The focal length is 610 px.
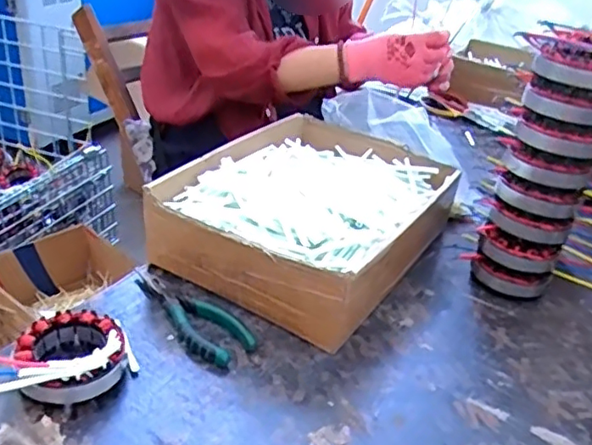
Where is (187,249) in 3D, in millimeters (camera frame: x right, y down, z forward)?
(-108, 26, 598)

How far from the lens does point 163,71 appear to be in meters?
1.104

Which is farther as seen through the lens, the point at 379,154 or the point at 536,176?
the point at 379,154

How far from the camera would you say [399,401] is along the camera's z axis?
1.715 ft

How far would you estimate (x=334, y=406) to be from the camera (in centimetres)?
50.9

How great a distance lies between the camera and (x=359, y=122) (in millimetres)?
829

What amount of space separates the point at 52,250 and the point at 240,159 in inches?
25.05

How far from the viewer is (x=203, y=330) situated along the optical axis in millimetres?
567

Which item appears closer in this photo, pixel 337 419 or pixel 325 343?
pixel 337 419

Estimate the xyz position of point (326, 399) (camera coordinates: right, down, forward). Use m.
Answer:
(0.026, 0.150, 0.513)

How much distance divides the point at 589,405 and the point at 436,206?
24.7 centimetres

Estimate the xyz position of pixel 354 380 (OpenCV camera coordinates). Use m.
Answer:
(0.052, 0.140, 0.537)

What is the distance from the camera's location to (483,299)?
0.665 m

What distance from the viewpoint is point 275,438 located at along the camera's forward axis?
469 mm

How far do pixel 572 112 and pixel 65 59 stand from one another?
107.8cm

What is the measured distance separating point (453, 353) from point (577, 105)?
26.3cm

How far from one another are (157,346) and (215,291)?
0.302ft

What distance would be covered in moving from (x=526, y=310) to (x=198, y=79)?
0.659m

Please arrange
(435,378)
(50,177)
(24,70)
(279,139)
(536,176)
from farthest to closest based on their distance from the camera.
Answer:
1. (24,70)
2. (50,177)
3. (279,139)
4. (536,176)
5. (435,378)

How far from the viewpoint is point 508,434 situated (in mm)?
503

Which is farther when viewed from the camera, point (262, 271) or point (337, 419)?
point (262, 271)

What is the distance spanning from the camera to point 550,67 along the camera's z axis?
0.585 m

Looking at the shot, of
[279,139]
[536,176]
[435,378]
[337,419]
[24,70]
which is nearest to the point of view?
[337,419]
